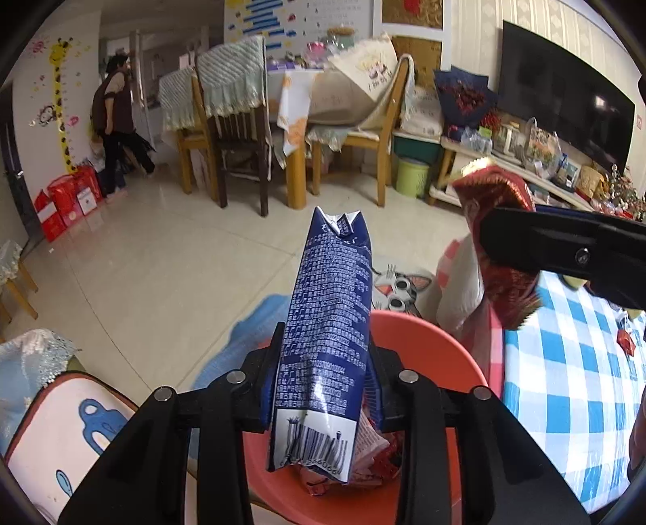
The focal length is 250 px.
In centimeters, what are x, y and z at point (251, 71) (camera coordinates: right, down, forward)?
(-29.6, -78.7, 73.8)

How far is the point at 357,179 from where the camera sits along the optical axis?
1.708 m

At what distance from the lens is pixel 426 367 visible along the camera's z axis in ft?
0.791

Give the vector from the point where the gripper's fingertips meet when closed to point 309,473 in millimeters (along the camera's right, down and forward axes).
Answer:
(-18, 197, 78)

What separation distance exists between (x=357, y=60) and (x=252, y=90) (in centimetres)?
47.5

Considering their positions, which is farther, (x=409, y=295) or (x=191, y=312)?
(x=191, y=312)

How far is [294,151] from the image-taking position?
115.5 centimetres

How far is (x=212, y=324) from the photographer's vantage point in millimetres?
803

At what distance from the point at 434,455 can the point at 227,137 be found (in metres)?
1.408

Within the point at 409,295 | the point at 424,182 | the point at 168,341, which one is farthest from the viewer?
the point at 424,182

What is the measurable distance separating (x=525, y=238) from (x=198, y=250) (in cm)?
125.8

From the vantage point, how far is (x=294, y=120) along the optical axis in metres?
1.022

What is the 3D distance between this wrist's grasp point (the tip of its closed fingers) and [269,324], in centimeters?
15.6

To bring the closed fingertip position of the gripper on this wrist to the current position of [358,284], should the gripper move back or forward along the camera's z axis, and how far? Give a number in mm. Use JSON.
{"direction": "back", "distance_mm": 36}

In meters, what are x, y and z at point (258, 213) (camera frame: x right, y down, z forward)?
(-0.379, -0.308, 1.357)

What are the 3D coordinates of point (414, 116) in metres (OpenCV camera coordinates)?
(0.560, -0.946, 1.276)

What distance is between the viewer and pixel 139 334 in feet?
2.400

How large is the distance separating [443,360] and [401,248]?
97.6 centimetres

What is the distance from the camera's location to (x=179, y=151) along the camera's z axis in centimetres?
140.8

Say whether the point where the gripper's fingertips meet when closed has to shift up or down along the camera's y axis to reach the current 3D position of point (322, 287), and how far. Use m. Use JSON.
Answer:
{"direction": "up", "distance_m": 0.027}

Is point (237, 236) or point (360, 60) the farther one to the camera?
point (237, 236)

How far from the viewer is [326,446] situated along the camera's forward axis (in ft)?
0.185

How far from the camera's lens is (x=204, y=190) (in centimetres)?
161.6

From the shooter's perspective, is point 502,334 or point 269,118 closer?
point 502,334

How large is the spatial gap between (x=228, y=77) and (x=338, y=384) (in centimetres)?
119.0

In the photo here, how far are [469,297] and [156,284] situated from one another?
114.7 centimetres

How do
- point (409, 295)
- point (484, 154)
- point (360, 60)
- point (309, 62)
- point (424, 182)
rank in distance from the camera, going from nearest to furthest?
point (409, 295) → point (360, 60) → point (309, 62) → point (484, 154) → point (424, 182)
